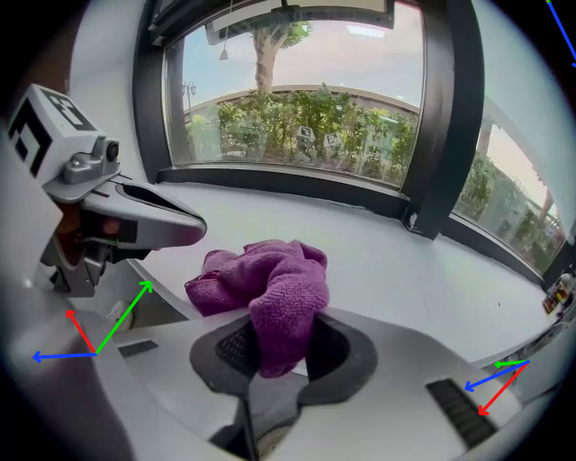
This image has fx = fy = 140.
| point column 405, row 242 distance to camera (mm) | 206 |
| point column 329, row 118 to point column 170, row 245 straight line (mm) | 398 |
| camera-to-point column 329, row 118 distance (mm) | 268 |
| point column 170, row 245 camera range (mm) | 91 |
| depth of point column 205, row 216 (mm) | 252 |
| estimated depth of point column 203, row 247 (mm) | 190 |
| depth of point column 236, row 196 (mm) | 315 |
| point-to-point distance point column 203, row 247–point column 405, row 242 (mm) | 347 |
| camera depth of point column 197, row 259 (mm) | 175 |
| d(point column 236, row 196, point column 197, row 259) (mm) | 190 |
